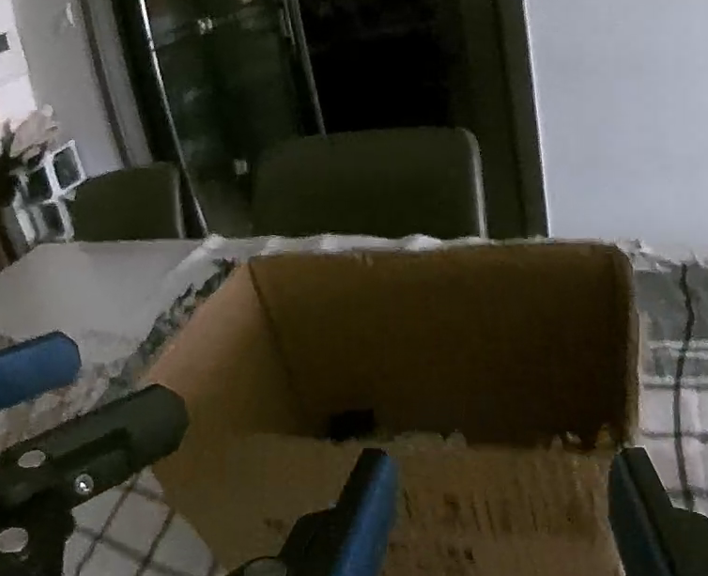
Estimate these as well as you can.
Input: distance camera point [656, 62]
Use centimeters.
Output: 106.2 centimeters
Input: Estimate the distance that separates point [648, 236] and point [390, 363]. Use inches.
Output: 45.9 inches
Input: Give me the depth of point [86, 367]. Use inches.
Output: 25.1 inches
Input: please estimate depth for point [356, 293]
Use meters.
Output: 0.343 meters
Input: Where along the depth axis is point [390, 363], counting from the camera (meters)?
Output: 0.362 meters
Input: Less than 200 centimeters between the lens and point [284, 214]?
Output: yes
